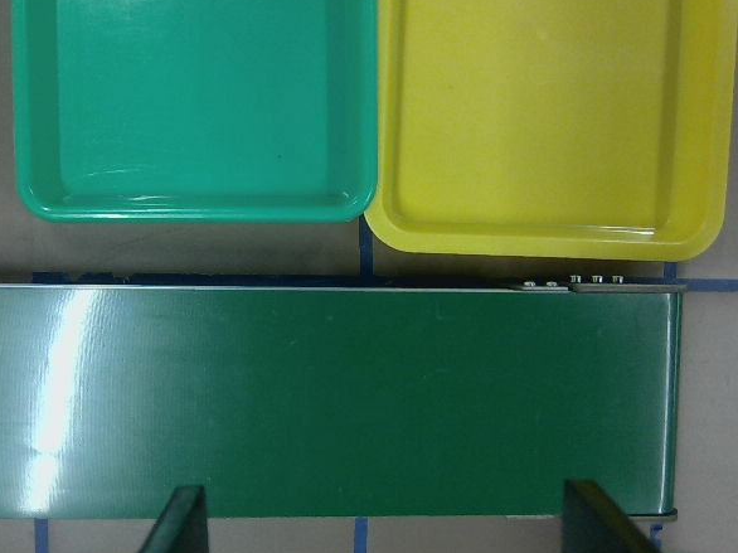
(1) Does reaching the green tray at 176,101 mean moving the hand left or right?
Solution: Left, that's it.
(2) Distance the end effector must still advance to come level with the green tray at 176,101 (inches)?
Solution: Roughly 11.1 in.
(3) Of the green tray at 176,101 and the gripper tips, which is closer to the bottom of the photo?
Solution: The gripper tips are nearer the bottom of the photo than the green tray at 176,101.
